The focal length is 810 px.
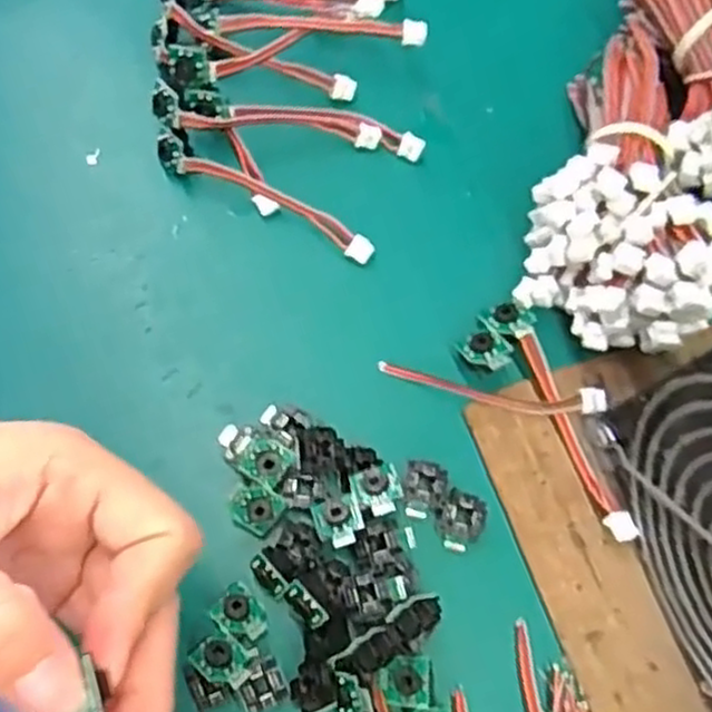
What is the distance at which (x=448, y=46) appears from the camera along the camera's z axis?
32.7cm

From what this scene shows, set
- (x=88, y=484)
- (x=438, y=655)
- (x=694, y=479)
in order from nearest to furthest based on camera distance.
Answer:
1. (x=88, y=484)
2. (x=694, y=479)
3. (x=438, y=655)

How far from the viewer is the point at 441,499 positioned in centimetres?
26.8

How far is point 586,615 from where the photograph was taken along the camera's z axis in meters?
0.27

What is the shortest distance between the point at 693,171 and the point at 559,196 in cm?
5.2

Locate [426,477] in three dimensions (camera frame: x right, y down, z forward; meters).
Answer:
(0.022, 0.041, 0.270)

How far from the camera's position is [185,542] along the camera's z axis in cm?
18.7

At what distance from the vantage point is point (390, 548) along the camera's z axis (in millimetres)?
252

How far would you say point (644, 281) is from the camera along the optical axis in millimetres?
263

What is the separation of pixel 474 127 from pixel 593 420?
4.73 inches

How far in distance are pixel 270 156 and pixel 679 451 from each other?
7.02 inches

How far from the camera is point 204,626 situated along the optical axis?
24.4 cm

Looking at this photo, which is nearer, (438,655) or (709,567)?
(709,567)

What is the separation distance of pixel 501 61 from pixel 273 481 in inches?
7.37

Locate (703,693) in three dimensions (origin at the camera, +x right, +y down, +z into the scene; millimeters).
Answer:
(105, 105, 260)

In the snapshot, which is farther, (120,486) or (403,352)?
(403,352)

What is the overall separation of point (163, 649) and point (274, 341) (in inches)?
5.07

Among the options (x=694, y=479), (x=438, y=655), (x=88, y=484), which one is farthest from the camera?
(x=438, y=655)

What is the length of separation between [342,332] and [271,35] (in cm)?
11.5

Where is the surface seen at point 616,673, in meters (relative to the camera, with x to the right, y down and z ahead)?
(0.080, 0.100, 0.261)

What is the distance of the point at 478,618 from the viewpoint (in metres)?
0.26

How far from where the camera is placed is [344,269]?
297mm

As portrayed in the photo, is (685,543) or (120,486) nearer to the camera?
(120,486)
